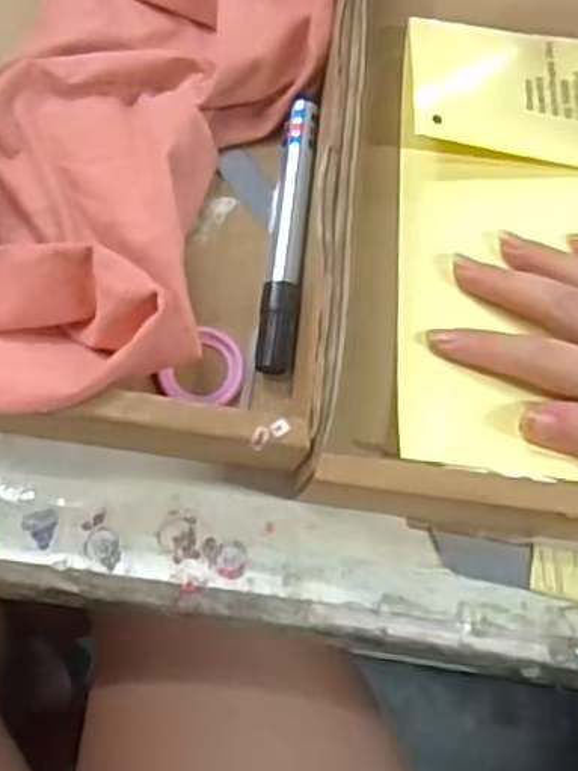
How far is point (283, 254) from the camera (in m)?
0.399
